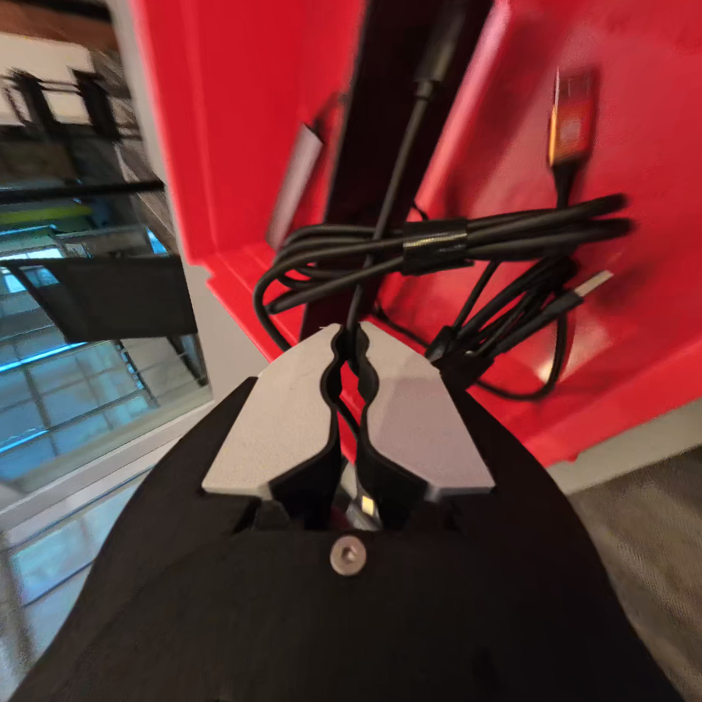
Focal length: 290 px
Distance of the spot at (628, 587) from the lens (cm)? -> 94.8
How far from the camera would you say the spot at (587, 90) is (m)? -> 0.115
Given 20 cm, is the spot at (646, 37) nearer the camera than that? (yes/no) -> Yes
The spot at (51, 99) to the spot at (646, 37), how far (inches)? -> 169.8
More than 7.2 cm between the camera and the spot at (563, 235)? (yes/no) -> Yes
